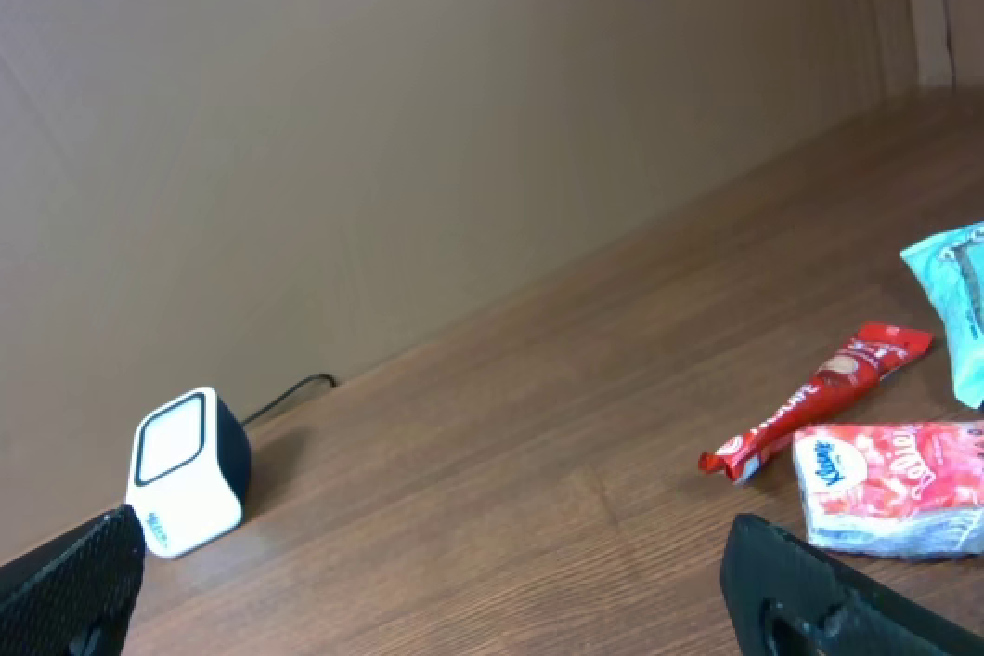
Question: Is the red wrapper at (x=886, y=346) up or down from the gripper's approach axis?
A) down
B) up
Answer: A

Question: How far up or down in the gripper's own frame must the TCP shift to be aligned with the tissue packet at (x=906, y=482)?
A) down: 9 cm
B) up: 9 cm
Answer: A

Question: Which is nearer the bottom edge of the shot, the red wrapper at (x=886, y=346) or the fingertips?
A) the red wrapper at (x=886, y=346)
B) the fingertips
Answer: B

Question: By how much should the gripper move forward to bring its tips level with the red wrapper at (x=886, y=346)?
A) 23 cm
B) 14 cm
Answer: A

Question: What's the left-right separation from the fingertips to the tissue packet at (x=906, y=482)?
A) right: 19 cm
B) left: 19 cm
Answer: A

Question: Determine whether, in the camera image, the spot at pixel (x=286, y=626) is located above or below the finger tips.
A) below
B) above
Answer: A

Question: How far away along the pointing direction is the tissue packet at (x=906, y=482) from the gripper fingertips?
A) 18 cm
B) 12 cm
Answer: B

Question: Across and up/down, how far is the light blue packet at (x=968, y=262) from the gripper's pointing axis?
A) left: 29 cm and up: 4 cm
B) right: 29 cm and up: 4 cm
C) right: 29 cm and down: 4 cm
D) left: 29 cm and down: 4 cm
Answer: C

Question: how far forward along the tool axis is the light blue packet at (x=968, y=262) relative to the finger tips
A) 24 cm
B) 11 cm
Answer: A

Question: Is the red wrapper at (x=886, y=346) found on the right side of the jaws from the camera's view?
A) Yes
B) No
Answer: A

